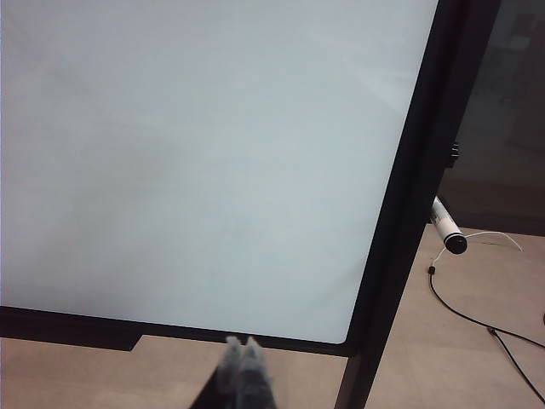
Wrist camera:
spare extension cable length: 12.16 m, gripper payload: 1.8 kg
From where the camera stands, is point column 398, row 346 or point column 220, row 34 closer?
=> point column 220, row 34
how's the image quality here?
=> A bit soft and grainy
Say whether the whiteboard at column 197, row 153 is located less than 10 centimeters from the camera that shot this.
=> no
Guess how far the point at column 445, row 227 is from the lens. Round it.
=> roughly 31 centimeters
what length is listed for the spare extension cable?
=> 12.16 m
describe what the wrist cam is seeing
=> A large pale panel in a black frame fills most of the view, with a tan surface around it and a white cylinder with a black end and some cables on the right.
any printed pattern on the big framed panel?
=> No, it's a plain pale surface with only faint uneven shading.
